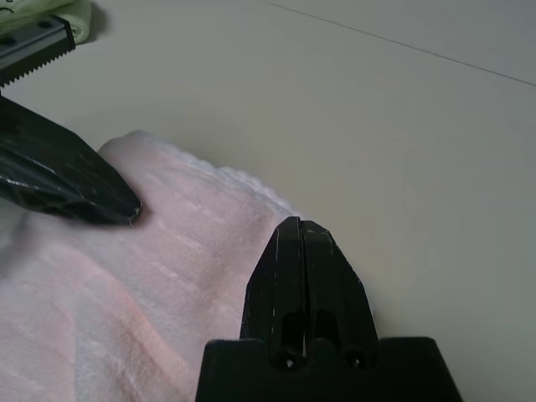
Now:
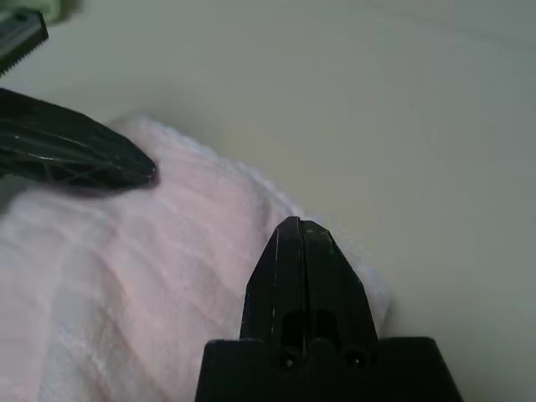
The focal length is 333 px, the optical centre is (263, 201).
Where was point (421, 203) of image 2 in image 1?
[412, 221]
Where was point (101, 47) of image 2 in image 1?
[125, 62]
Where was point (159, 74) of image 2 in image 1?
[176, 90]
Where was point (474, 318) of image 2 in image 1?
[452, 330]
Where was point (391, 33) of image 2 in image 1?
[396, 59]
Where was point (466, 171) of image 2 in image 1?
[456, 194]
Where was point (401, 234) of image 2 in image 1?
[391, 250]
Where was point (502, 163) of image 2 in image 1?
[492, 188]
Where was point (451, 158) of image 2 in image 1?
[444, 181]
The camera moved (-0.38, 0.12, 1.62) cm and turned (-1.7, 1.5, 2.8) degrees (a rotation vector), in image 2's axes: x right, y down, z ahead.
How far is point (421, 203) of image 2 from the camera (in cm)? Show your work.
Same point in image 1: (412, 221)
Lens distortion: small
Corrected for the turn = (412, 221) rotated by (1.7, -1.5, -2.8) degrees = (402, 204)
Disparity in x = 402 - 421 = -19 px
Pixels from centre = 402 - 263 = 139 px
Depth = (focal length * move right - pixels from centre * move ahead) / disparity = (333 * (-0.38) - 139 * 1.62) / (-19) = (-126.54 - 225.18) / (-19) = -351.72 / (-19) = 18.5 cm
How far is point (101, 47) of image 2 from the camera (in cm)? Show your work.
Same point in image 1: (125, 62)
Lens distortion: small
Corrected for the turn = (125, 62) rotated by (1.7, -1.5, -2.8) degrees = (106, 56)
Disparity in y = 56 - 47 = 9 px, too small to triangulate
Depth by eye ≈ 29.7 cm
